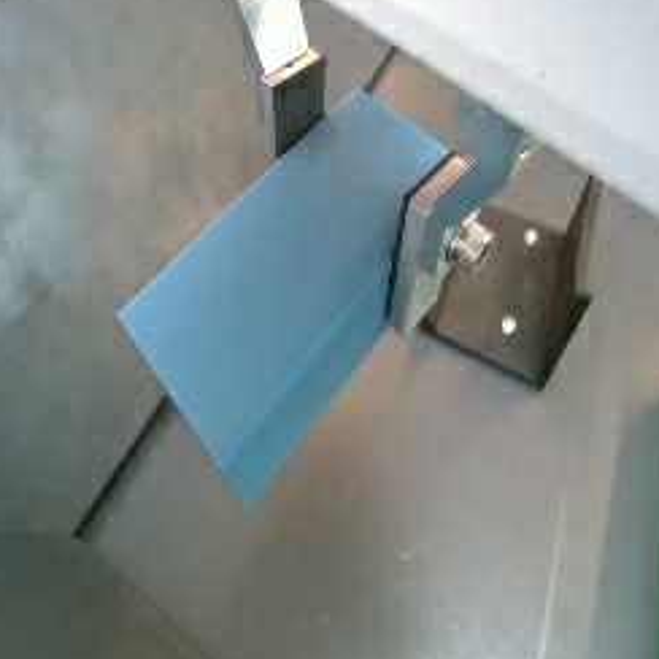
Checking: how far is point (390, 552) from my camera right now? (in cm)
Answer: 24.4 centimetres
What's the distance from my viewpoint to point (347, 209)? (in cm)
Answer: 14.1 centimetres
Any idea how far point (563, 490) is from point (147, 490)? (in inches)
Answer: 10.1 inches
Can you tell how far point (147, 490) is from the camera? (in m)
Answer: 0.263 metres
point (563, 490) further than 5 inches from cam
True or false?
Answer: true
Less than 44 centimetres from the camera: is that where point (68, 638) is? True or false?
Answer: true
